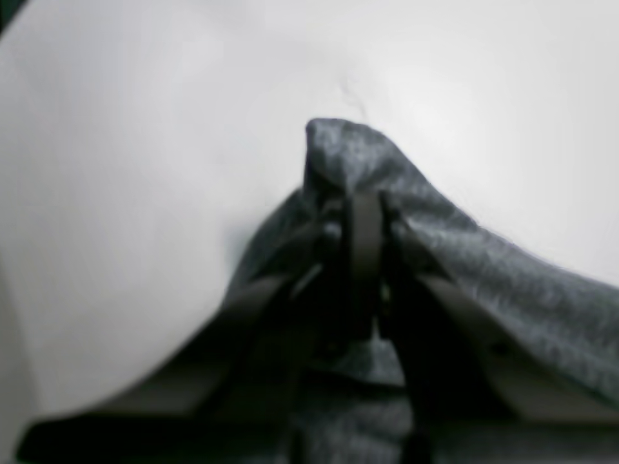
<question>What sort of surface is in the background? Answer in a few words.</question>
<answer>A plain, pale surface</answer>
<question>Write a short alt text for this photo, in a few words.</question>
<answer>Dark grey fabric held by a gripper</answer>
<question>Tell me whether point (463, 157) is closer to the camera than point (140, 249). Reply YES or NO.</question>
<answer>NO</answer>
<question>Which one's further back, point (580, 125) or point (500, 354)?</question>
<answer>I think point (580, 125).</answer>
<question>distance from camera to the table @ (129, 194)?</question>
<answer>Approximately 18.4 centimetres.</answer>
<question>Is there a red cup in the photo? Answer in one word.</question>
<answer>No</answer>
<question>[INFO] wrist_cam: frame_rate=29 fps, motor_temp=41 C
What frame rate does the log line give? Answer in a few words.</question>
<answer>29 fps</answer>
